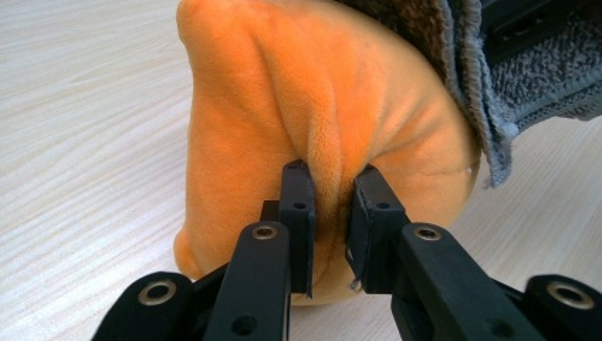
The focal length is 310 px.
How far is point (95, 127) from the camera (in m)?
0.218
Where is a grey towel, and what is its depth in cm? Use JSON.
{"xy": [540, 85], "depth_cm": 11.9}
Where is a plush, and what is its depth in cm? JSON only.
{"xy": [318, 91], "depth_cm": 9.4}
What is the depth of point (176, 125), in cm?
22.4
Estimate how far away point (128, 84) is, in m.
0.248
